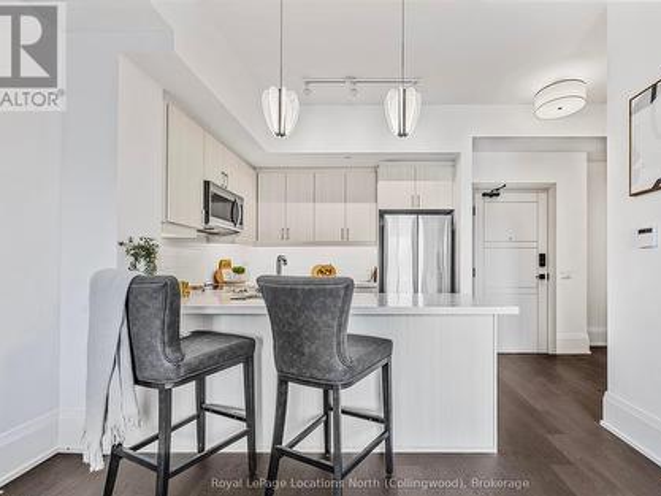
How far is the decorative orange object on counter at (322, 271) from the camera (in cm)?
427.3
